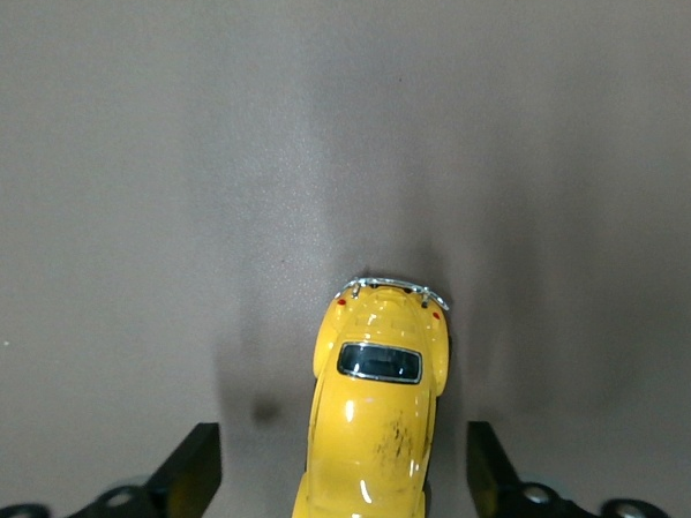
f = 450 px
In image space, the end effector points at the yellow beetle car seen at <381, 358> after moving up.
I need to move sideways to line up with the yellow beetle car seen at <381, 358>, and the move is 1.3 cm to the right.
